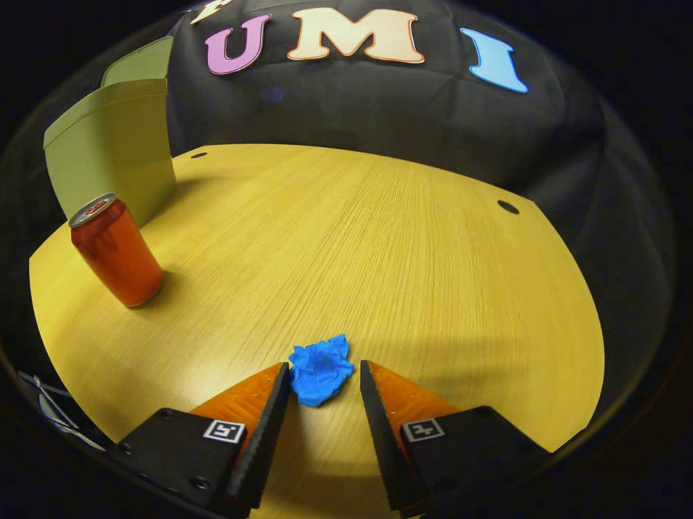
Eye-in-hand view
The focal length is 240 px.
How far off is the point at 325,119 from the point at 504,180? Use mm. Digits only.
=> 531
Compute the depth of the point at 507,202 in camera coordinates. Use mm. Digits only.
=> 438
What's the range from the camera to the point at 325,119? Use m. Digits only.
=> 0.524
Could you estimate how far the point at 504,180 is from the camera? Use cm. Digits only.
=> 50.0
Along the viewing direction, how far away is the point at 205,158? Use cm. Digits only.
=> 49.9
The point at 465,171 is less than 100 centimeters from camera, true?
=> Yep.
